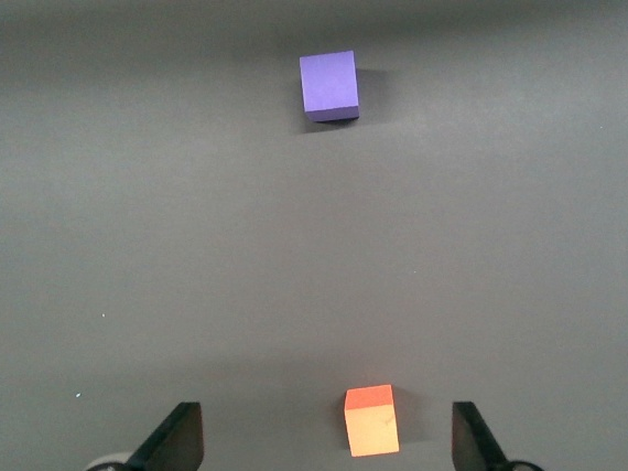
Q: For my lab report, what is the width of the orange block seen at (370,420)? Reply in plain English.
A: It's about 6.4 centimetres across.
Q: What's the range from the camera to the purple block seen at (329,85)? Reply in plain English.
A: Depth: 47.7 centimetres.
